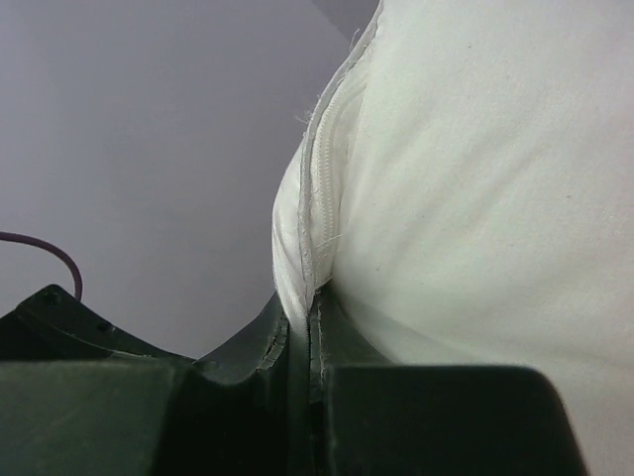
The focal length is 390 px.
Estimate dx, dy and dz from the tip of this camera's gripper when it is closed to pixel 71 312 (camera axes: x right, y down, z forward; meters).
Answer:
(-0.128, 0.020, 0.060)

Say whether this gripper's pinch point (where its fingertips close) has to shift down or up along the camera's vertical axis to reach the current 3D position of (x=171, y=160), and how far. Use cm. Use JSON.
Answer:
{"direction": "up", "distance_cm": 15.2}

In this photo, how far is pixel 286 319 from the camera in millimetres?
104

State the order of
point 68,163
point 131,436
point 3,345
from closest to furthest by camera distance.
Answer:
point 131,436 → point 3,345 → point 68,163

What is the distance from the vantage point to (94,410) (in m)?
0.03

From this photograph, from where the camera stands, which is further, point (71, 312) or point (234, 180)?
point (234, 180)

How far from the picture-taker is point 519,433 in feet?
0.10

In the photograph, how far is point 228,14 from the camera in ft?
2.06

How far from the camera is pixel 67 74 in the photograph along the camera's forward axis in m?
0.55

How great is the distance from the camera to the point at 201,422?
0.04 metres

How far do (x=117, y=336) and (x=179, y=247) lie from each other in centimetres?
49.5

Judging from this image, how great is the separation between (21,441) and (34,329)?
0.714 ft

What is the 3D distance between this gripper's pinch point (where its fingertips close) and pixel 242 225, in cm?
59.1

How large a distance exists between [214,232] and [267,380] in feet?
2.18

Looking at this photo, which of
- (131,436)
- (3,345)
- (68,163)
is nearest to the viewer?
(131,436)

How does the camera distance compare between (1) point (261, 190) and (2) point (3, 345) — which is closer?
(2) point (3, 345)

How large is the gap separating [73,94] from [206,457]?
659 mm

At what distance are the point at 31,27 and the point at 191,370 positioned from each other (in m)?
0.67

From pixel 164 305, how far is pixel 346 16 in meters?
0.59

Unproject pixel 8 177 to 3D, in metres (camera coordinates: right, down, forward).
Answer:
(-0.431, -0.089, 0.538)

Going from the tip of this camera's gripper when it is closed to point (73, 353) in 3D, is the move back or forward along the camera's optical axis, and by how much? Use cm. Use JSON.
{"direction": "forward", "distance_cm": 5.3}

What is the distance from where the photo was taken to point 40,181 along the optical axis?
0.56 meters

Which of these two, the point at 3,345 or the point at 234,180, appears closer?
the point at 3,345

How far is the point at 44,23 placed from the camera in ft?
1.71

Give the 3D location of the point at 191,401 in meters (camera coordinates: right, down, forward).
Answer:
(-0.012, 0.015, 0.035)

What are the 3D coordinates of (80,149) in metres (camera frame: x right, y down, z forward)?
(-0.352, -0.135, 0.573)

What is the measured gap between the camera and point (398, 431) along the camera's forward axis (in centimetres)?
3.0
